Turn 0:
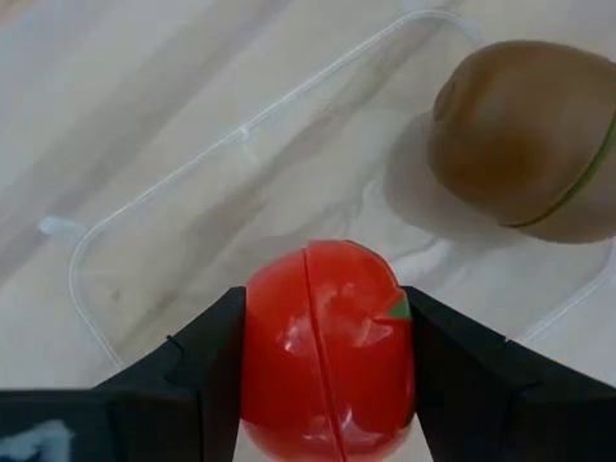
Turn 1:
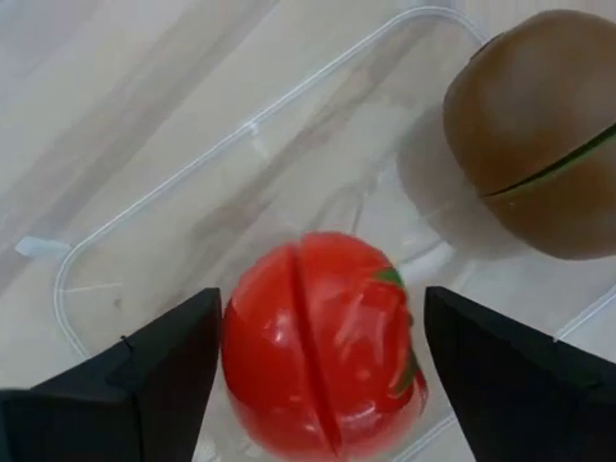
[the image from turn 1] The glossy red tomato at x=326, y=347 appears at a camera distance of 84 mm.
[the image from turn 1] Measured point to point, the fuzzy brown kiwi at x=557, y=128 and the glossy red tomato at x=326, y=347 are 75 mm apart.
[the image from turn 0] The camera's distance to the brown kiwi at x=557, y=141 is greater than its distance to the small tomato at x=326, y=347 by 27 mm.
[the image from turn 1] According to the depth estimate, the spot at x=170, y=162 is 136 mm from the camera.
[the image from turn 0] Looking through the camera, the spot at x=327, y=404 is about 81 mm away.
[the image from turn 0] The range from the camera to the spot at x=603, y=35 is 161 mm.
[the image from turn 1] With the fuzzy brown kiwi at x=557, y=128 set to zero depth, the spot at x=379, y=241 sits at 39 mm.
